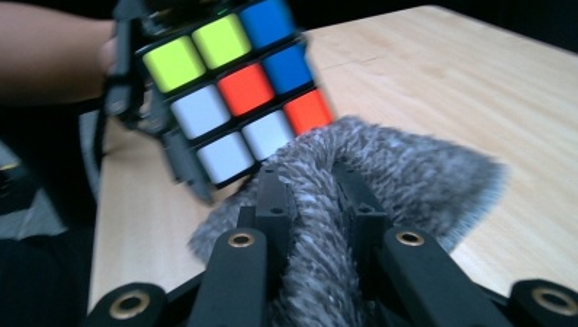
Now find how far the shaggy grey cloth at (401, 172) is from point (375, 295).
Roughly 4.0 cm.
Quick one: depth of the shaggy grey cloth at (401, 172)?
That's 9.7 cm.
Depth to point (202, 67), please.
Looks like 11.2 cm.
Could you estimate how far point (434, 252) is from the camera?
6.5 cm or so.
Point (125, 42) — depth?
Its depth is about 16.4 cm.
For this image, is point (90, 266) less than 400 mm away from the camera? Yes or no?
Yes.
